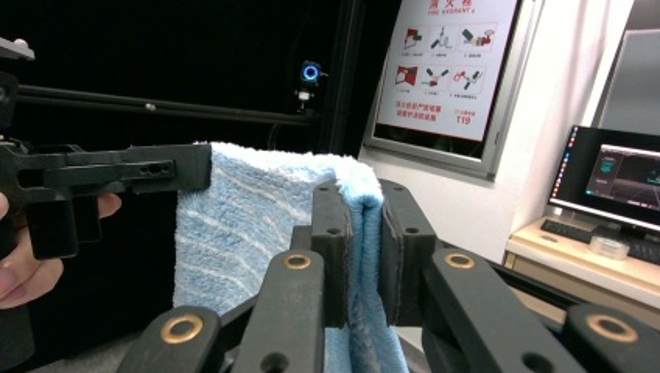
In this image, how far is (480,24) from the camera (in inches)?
47.80

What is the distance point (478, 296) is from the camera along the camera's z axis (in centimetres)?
5.8

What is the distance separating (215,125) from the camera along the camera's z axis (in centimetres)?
120.6

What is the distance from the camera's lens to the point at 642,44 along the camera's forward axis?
4.630 feet

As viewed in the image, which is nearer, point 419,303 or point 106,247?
point 419,303

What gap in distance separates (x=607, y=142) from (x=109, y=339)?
2114mm

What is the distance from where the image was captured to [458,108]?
1.301m

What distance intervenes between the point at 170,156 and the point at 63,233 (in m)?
0.060

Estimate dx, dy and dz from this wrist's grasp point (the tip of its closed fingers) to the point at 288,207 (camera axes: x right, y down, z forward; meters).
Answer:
(-0.028, 0.003, 0.047)

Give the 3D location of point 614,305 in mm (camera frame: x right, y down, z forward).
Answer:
(868, 364, 1023)

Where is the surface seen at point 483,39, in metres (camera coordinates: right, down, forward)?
(0.556, -0.531, 1.215)

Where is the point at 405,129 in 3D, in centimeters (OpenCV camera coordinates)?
(33.1, -24.6, 146.9)

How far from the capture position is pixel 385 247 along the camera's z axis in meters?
0.087

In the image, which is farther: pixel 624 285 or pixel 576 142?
pixel 576 142

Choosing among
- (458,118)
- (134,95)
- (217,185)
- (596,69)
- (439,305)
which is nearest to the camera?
(439,305)

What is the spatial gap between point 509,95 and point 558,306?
2.304 ft

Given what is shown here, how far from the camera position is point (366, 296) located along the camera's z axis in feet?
0.308

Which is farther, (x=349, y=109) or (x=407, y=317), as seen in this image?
(x=349, y=109)

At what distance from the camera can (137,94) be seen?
0.988m

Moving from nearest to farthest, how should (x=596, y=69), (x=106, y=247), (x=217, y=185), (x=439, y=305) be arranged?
(x=439, y=305) < (x=217, y=185) < (x=106, y=247) < (x=596, y=69)

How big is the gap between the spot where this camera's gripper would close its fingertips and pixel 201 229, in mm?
105

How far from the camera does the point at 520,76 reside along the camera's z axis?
1.154m

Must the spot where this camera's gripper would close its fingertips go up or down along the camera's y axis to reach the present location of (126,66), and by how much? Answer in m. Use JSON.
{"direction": "up", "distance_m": 0.346}

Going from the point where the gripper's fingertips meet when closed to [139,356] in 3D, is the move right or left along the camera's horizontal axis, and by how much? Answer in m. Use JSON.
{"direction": "left", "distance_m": 0.036}

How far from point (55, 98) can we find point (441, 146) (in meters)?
1.255

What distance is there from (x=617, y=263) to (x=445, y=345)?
1.389 m

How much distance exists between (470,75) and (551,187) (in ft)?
2.131
